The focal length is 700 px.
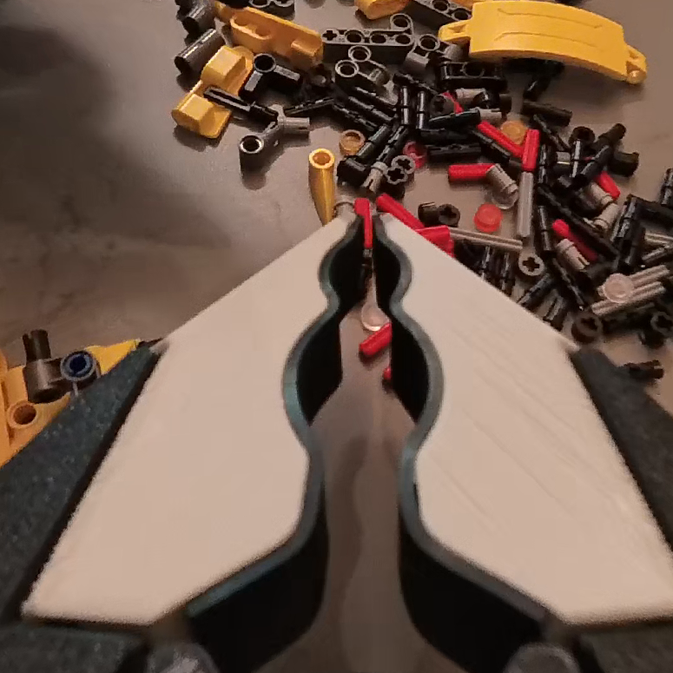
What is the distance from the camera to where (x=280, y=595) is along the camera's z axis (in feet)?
0.236

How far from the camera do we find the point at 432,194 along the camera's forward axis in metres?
0.206

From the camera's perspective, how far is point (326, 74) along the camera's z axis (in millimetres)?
213

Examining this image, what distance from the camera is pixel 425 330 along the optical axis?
10.1 cm

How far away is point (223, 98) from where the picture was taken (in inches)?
8.32

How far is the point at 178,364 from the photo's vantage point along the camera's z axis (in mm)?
96
